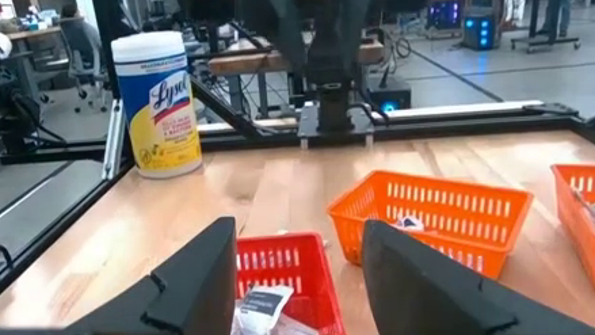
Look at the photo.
Given 18 in, is the spot at (237,202) nearer the camera than that? Return a boolean. -> False
what is distance of the spot at (552,190) to the camera
(in inches) Use a full sentence. -> Measured from the camera, the spot at (552,190) is 22.6 in away.
what is distance of the spot at (514,270) to the camera
(in inches) Use a full sentence. -> Measured from the camera, the spot at (514,270) is 16.5 in away.
Is the separation between the spot at (194,164) and the camera under 10 in? Return a boolean. -> False
Tell me if the spot at (588,292) is farther away than the spot at (391,194). Return a boolean. -> False
